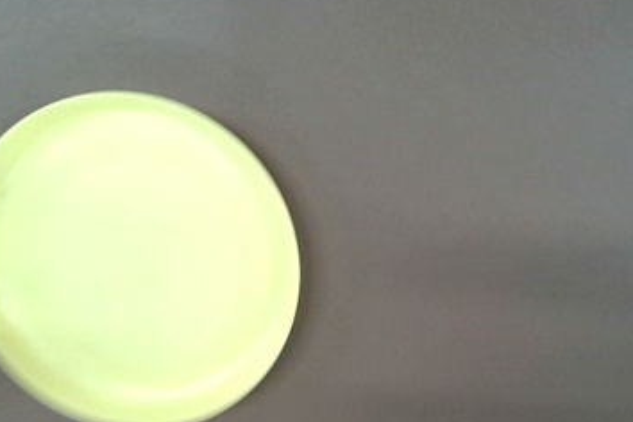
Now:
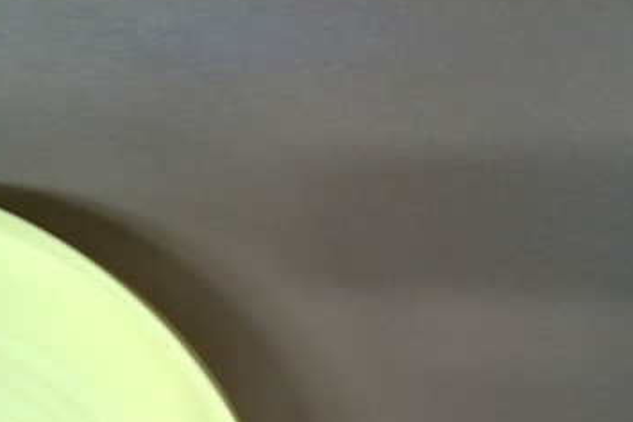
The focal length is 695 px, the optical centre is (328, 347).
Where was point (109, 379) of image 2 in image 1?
[206, 144]
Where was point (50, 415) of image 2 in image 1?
[177, 161]
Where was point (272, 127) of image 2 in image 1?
[284, 36]
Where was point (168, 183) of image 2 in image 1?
[236, 58]
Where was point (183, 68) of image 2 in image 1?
[246, 7]
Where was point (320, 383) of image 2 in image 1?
[300, 159]
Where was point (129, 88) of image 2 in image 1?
[222, 14]
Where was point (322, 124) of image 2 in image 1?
[306, 35]
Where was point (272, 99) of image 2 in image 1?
[285, 23]
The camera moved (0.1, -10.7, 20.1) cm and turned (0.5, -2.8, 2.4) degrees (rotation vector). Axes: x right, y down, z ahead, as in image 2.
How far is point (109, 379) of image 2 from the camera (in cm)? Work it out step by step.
In image 1: (206, 144)
Lens distortion: small
Without the rotation = (206, 144) rotated by (-0.5, 2.8, -2.4) degrees = (233, 157)
Disparity in y = 157 - 379 = -222 px
Pixels from centre = 157 - 347 = -190 px
Depth = (focal length * move down - pixels from centre * move ahead) / disparity = (695 * (-10.7) - (-190) * 20.1) / (-222) = (-7436.5 - (-3819)) / (-222) = -3617.5 / (-222) = 16.3 cm
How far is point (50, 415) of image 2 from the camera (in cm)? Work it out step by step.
In image 1: (177, 161)
Lens distortion: small
Without the rotation = (177, 161) rotated by (-0.5, 2.8, -2.4) degrees = (205, 175)
Disparity in y = 175 - 415 = -240 px
Pixels from centre = 175 - 347 = -172 px
Depth = (focal length * move down - pixels from centre * move ahead) / disparity = (695 * (-10.7) - (-172) * 20.1) / (-240) = (-7436.5 - (-3457.2)) / (-240) = -3979.3 / (-240) = 16.6 cm
